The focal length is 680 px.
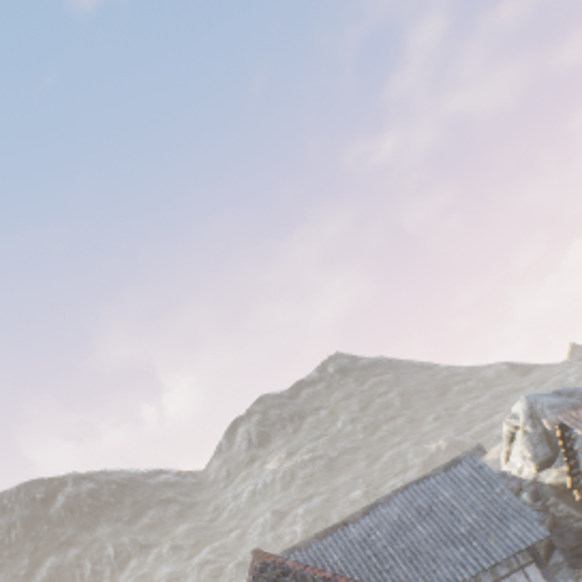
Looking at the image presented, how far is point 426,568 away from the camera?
18506 mm

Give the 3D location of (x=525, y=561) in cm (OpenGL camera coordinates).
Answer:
(662, -778, -1884)

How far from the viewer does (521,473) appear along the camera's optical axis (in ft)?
99.1

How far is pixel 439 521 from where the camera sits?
64.9 ft

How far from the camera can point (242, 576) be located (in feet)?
237

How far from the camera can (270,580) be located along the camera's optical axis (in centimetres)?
1344

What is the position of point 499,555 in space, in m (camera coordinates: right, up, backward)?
(5.71, -7.36, -18.24)

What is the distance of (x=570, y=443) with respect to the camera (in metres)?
23.4

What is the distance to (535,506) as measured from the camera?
93.6 ft

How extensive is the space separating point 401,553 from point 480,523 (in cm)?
242

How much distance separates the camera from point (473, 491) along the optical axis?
20.4m

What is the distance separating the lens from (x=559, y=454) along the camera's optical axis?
96.2 feet

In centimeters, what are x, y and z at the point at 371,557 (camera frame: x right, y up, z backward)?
(238, -799, -1938)
